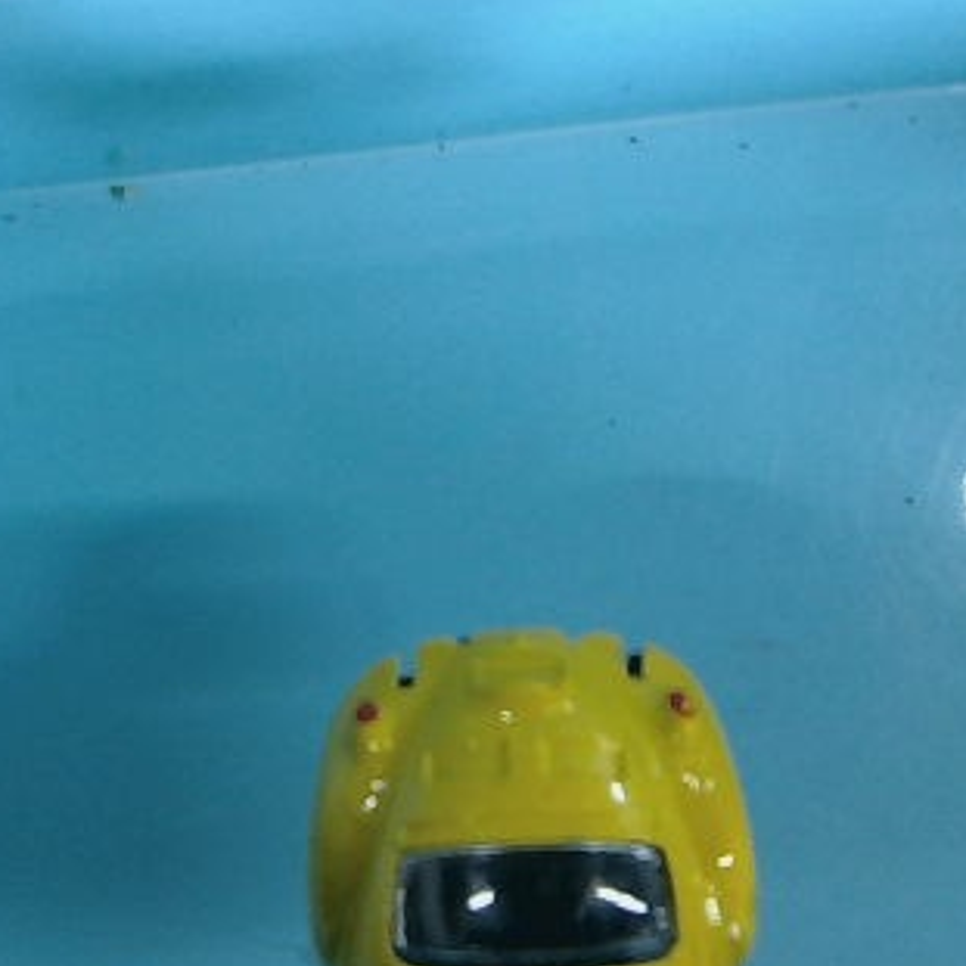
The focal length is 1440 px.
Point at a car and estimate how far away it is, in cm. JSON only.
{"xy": [535, 880], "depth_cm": 12.9}
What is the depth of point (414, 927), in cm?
12.9
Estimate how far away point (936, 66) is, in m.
0.217
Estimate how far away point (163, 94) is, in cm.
17.6
